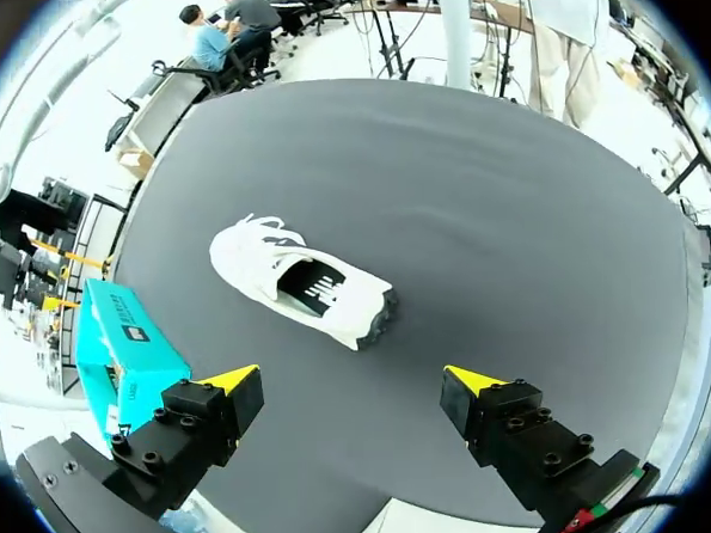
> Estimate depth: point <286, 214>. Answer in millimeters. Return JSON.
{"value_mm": 387}
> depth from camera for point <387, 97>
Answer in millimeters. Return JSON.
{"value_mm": 401}
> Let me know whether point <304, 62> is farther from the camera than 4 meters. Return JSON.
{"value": false}
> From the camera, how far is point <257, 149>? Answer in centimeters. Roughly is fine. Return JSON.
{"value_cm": 46}
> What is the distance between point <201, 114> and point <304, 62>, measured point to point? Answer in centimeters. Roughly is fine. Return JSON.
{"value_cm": 194}
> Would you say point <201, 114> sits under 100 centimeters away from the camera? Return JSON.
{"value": true}
